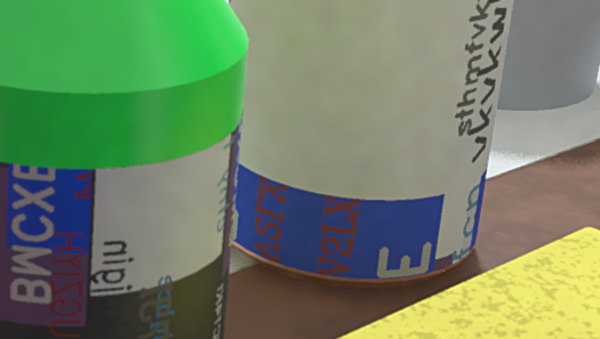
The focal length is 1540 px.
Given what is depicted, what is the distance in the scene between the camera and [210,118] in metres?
0.270

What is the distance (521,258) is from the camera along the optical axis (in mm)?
339

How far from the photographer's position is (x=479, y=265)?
425mm

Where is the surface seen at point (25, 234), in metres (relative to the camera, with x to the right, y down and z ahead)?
(-0.047, 0.011, 0.263)

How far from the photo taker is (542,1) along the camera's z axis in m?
0.520

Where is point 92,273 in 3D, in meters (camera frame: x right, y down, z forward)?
(-0.036, 0.018, 0.267)

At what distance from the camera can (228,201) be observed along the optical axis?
0.286 meters

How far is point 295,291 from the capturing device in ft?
1.314

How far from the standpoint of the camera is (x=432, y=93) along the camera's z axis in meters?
0.381

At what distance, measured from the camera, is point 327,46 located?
37.4 cm

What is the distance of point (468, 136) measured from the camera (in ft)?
1.295
